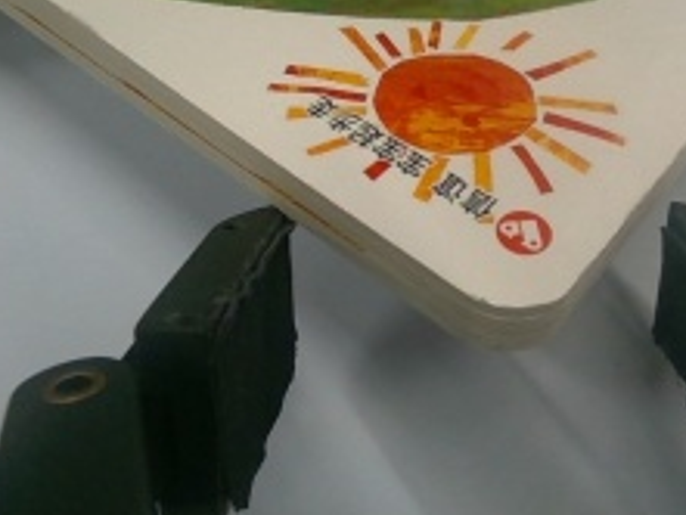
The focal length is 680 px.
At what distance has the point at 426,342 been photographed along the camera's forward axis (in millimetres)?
116

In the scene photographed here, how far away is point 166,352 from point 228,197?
75 mm

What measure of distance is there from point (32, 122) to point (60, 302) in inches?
1.99

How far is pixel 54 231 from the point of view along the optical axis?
0.147 meters

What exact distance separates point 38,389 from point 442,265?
43 mm

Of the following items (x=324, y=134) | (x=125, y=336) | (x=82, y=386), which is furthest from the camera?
(x=125, y=336)

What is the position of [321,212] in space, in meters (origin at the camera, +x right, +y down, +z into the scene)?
(-0.003, -0.006, 0.089)

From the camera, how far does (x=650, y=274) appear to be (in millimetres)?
110

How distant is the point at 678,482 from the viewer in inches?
3.81

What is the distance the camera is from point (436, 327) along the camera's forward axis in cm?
11.6

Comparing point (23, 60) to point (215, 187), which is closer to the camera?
point (215, 187)

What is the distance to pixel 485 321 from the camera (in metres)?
0.079

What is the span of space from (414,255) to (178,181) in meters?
0.080

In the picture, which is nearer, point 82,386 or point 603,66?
point 82,386

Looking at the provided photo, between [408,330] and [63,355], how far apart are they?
0.213 feet

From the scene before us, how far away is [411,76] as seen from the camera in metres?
0.098

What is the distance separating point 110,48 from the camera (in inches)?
4.15

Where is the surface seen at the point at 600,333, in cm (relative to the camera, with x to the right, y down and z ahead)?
(4.3, 1.3, 10.9)

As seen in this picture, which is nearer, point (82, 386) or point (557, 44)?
point (82, 386)

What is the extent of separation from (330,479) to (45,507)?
0.063 metres

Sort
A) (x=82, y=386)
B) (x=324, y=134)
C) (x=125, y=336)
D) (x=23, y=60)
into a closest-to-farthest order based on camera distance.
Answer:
1. (x=82, y=386)
2. (x=324, y=134)
3. (x=125, y=336)
4. (x=23, y=60)

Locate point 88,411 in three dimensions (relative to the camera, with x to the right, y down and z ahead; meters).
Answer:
(-0.022, 0.013, 0.063)

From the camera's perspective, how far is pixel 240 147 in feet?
0.312
